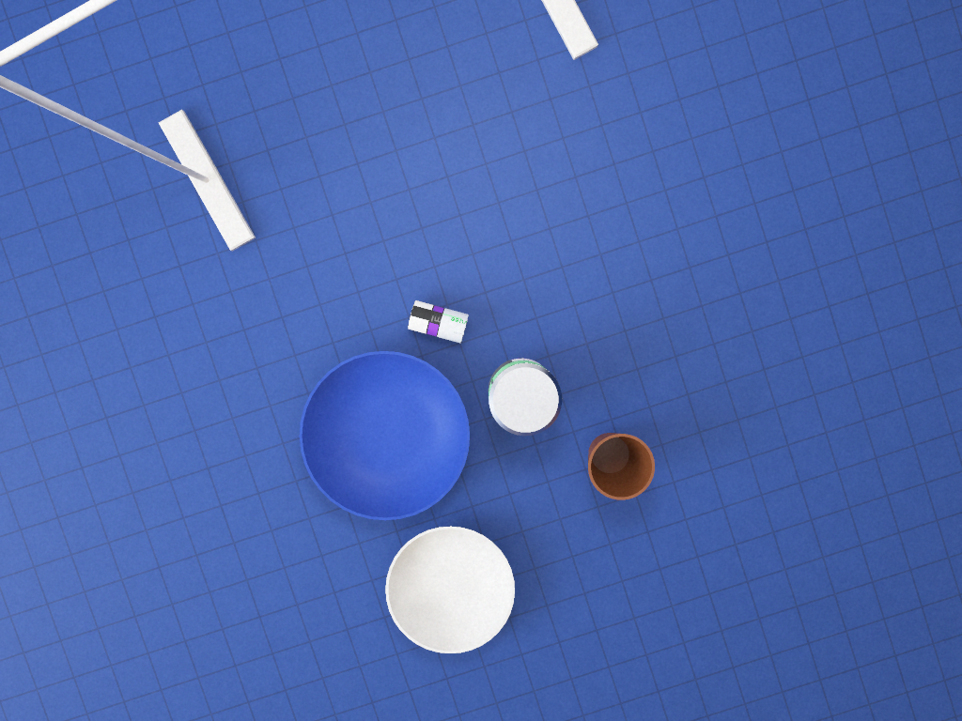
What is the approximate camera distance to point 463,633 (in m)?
1.00

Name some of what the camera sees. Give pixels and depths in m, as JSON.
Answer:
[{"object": "bowl", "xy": [384, 436], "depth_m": 1.004}, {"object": "can", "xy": [524, 397], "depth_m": 0.896}]

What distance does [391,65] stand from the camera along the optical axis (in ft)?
3.24

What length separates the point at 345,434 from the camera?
3.295 ft

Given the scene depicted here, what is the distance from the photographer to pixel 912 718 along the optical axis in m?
1.03

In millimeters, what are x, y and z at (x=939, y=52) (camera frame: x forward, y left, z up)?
(985, -508, 341)

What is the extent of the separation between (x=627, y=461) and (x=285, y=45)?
600 mm

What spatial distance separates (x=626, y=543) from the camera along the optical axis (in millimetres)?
1015

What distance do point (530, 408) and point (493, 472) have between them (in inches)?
5.64

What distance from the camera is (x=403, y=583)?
1.00m

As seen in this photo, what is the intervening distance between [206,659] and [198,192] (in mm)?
530

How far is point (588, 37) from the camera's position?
0.97m

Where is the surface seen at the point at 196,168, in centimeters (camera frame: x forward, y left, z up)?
(98.1, 31.3, 21.2)

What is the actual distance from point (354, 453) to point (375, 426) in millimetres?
39

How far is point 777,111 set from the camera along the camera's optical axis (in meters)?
0.99
